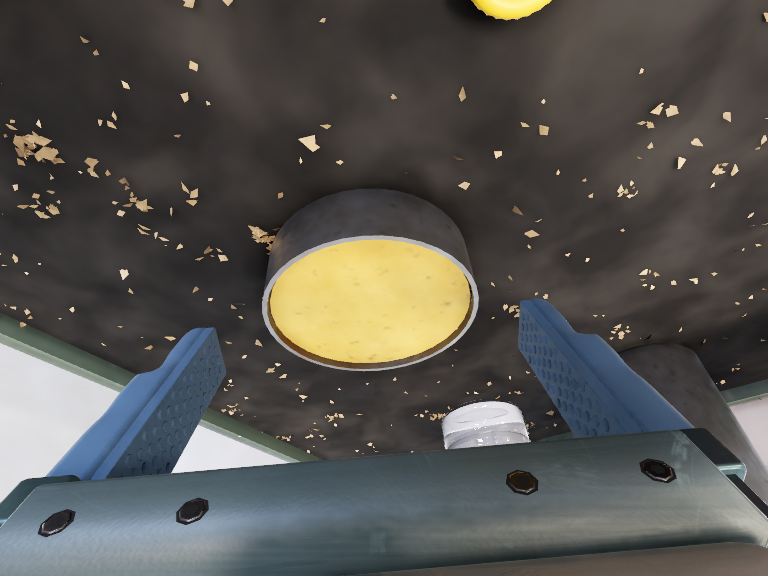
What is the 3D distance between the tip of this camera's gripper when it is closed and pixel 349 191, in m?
0.06

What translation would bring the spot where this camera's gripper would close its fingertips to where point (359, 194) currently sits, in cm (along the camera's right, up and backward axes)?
(-0.4, 5.5, -1.0)

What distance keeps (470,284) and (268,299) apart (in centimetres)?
8.5

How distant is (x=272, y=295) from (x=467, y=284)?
0.270 feet

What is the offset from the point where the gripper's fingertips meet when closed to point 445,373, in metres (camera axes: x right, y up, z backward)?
(0.046, -0.039, -0.129)

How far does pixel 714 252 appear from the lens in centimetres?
21.8

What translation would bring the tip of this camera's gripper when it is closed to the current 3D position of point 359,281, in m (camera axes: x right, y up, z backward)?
(-0.005, 0.021, -0.017)

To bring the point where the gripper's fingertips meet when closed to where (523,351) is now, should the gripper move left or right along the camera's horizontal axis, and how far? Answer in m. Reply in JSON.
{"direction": "right", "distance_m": 0.056}

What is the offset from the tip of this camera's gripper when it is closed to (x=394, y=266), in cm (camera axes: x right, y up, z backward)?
(0.9, 2.7, -1.1)

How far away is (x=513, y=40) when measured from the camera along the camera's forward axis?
0.452 ft

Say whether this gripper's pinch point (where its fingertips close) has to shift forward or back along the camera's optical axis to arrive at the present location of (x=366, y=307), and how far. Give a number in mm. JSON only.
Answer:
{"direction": "forward", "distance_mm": 30}

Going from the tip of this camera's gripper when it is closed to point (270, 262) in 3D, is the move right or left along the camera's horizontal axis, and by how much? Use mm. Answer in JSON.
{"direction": "left", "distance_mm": 43}

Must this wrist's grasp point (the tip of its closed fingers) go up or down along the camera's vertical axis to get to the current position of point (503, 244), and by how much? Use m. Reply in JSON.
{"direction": "up", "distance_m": 0.039}

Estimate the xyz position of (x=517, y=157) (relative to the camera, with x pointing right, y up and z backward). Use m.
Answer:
(0.052, 0.051, -0.170)

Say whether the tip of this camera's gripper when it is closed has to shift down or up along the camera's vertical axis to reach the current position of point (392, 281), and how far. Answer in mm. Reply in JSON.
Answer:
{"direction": "up", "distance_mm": 21}

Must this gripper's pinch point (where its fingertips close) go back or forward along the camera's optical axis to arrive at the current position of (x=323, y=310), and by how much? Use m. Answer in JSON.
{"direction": "forward", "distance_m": 0.029}

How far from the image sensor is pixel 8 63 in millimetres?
134

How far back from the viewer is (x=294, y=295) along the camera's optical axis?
183mm

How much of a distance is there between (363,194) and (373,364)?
9.4 centimetres

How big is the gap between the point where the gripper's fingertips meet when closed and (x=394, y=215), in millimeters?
47
